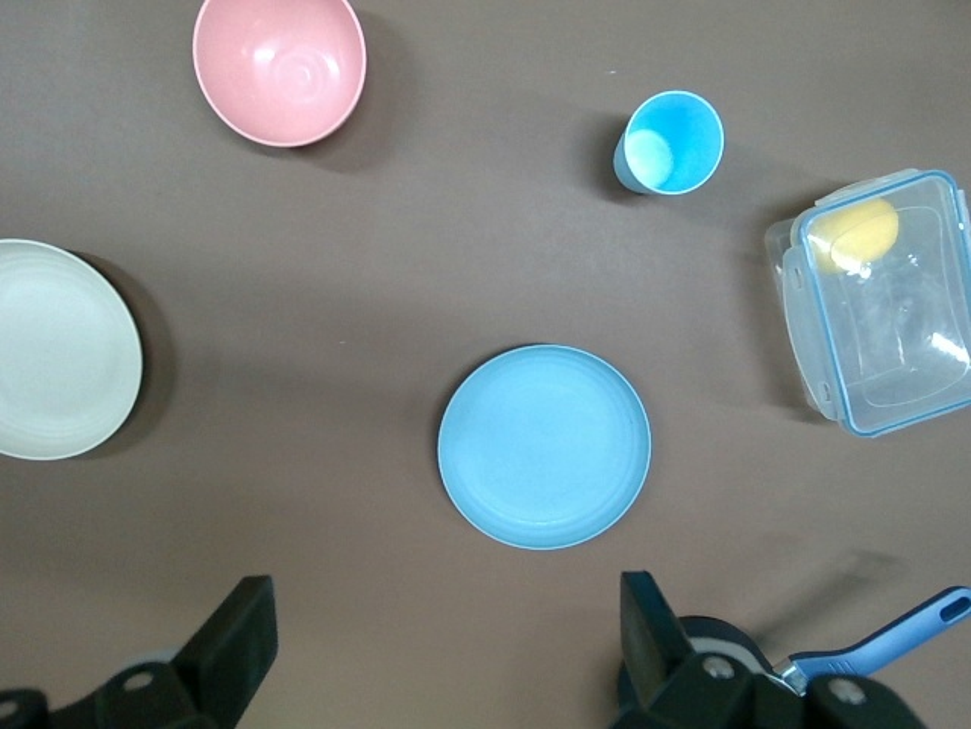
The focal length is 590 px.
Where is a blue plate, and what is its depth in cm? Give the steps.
Location: (543, 436)
Opposite edges: (470, 521), (618, 373)
Apparent size = sqrt((618 - 470)^2 + (521 - 373)^2) = 209 px
Actual size: about 20.0 cm
Distance = focal length * actual size / apparent size = 590 * 20.0 / 209 = 56.5 cm
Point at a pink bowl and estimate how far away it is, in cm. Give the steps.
Location: (281, 64)
Opposite edges: (196, 73), (364, 73)
Apparent size = 364 - 196 = 168 px
Actual size: about 13.2 cm
Distance = focal length * actual size / apparent size = 590 * 13.2 / 168 = 46.4 cm
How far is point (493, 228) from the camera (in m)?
0.530
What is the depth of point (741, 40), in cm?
50.5
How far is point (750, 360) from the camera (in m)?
0.555
